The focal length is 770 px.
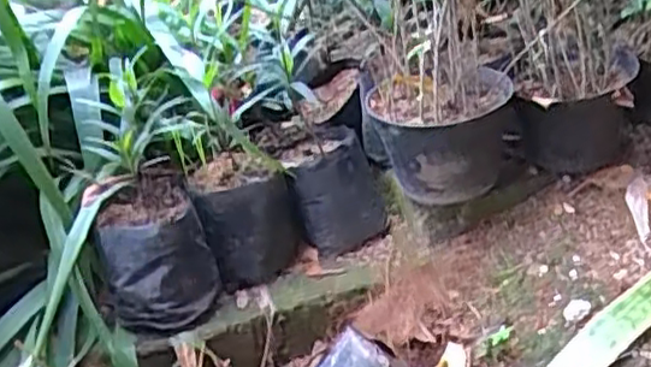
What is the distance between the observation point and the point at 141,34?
1100 mm

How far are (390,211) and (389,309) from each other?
0.162 meters

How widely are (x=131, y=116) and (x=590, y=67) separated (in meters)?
0.592

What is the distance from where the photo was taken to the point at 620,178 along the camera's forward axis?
0.984 meters

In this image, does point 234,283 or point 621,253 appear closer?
point 621,253

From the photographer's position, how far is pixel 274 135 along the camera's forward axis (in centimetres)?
116.9

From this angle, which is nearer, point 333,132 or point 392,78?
point 392,78

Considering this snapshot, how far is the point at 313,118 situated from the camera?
3.830 feet

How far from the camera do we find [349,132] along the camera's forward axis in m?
1.029

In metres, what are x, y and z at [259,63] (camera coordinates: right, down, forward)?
(-0.088, -0.160, 1.030)

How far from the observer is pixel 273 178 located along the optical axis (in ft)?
3.264

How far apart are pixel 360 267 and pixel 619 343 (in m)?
0.360

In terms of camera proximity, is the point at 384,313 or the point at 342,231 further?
the point at 342,231

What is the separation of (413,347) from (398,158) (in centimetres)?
22.2

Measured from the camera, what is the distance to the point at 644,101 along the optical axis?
40.73 inches

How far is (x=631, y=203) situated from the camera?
946 millimetres

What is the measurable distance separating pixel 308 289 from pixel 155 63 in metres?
0.364

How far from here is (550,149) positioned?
969 mm

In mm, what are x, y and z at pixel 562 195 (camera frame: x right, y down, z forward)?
(303, 16, 976)

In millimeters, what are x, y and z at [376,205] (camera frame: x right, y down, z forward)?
(69, 29, 1048)

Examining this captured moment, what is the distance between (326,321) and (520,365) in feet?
0.819
